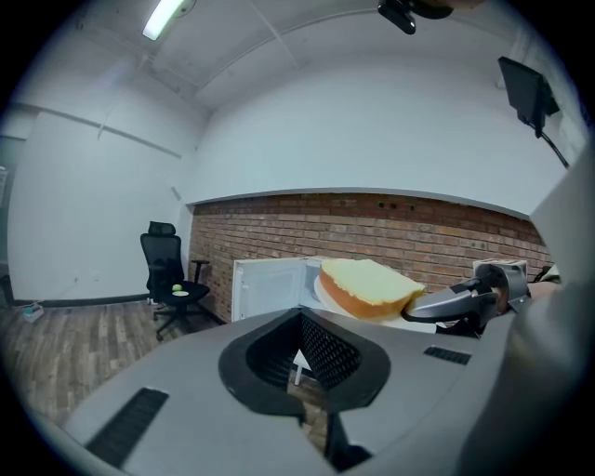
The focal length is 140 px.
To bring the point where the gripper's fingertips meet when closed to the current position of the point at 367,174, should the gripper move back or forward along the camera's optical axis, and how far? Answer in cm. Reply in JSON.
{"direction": "forward", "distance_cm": 60.7}

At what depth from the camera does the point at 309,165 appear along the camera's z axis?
885 millimetres

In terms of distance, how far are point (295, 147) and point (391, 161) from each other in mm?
675

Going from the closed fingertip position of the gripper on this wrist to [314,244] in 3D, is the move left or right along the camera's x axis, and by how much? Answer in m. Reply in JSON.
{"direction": "right", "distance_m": 0.110}

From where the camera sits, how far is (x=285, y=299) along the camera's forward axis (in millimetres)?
581

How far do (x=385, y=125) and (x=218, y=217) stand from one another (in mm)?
1773

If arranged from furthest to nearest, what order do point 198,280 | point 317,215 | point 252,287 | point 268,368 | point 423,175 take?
point 198,280, point 317,215, point 423,175, point 252,287, point 268,368

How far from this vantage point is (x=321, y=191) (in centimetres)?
88.5

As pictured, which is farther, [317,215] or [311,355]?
[317,215]

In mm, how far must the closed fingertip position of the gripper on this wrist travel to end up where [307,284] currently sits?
618

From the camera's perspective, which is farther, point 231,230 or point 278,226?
point 231,230

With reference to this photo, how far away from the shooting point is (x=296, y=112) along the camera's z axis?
3.213 feet

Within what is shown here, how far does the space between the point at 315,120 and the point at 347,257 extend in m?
1.051

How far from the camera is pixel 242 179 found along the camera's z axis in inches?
45.98

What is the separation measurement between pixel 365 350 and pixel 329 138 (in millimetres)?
1101

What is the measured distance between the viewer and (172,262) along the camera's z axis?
1305 mm

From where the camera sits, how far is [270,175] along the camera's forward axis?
1.026 meters

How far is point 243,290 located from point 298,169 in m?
0.848

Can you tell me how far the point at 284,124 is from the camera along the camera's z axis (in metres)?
1.017

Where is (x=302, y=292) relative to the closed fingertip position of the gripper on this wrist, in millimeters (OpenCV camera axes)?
(16, 215, 574)

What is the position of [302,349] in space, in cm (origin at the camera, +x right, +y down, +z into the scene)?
(0.4, 8.7, 9.5)

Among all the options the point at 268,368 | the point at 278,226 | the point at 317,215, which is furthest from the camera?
the point at 278,226

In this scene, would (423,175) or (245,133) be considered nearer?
(423,175)

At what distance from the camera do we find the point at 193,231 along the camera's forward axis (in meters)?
1.777

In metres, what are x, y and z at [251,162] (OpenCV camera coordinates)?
(-0.416, -0.695, 1.137)

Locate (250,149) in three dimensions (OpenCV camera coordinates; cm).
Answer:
(-45.0, -86.0, 116.8)

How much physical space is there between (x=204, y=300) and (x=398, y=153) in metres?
2.402
